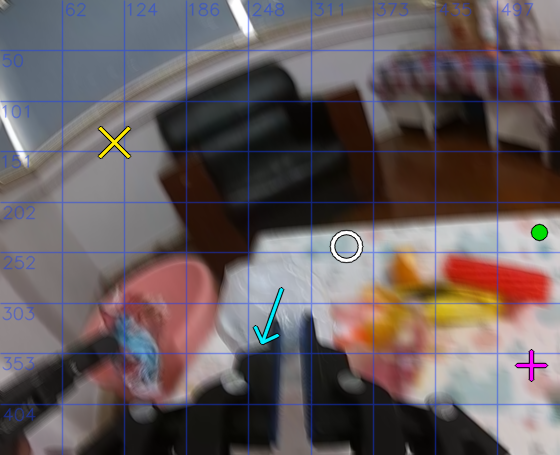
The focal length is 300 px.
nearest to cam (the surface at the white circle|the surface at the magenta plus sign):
The surface at the magenta plus sign
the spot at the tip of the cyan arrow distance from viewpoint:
13 centimeters
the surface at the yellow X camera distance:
154 centimeters
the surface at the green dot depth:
22 centimeters
